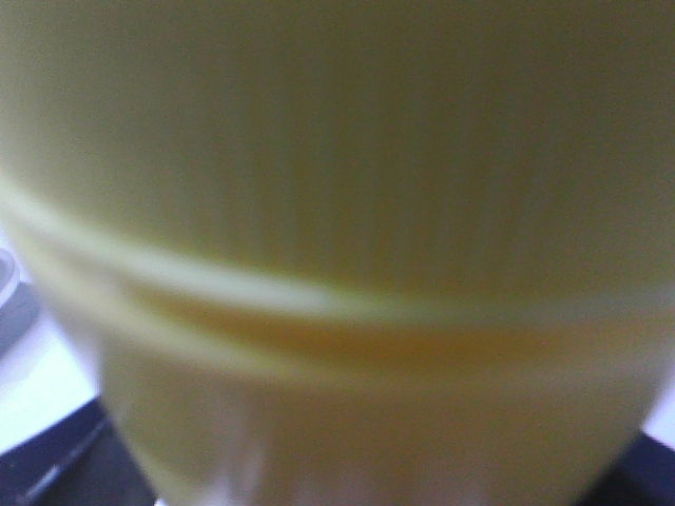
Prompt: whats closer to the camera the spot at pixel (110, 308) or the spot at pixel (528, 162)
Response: the spot at pixel (528, 162)

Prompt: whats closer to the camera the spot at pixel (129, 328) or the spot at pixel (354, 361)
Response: the spot at pixel (354, 361)

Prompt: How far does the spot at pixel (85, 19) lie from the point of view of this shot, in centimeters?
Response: roughly 17.5 centimeters

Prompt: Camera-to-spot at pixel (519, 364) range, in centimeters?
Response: roughly 16.1 centimeters

